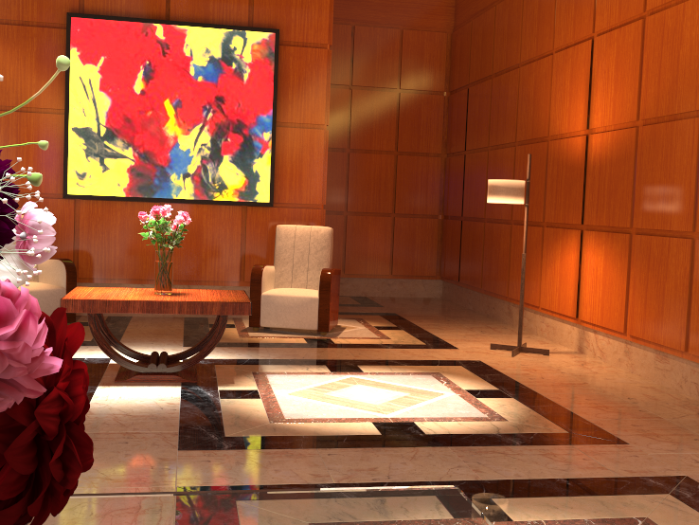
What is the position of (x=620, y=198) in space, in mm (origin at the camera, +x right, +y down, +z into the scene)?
(2091, -493, 6469)

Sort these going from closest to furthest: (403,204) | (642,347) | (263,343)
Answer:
(642,347), (263,343), (403,204)

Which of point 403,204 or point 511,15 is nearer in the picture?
point 511,15

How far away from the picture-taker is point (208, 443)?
13.3 ft

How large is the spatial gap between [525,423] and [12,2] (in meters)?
6.12

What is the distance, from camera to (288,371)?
5857 mm

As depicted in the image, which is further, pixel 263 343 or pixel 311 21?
pixel 311 21

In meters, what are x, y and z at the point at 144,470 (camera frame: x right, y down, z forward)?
(-0.88, 0.90, 3.62)

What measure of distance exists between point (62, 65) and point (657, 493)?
3.60 m

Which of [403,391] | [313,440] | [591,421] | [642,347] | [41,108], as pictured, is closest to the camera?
[313,440]

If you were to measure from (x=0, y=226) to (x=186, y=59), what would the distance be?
792cm

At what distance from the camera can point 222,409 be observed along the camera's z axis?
4.72m

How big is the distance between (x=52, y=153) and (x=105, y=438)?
15.1 ft

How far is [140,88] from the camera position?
7995 mm

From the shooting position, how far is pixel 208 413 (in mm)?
4628

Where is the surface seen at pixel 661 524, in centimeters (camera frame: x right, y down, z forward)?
(120, 101, 324)

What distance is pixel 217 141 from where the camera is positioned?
817 cm

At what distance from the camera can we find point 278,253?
26.1 ft

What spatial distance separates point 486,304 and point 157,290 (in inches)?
190

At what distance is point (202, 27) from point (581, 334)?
179 inches

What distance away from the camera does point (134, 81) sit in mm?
7986

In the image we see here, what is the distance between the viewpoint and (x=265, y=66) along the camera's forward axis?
26.9 ft

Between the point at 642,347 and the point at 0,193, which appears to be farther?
the point at 642,347
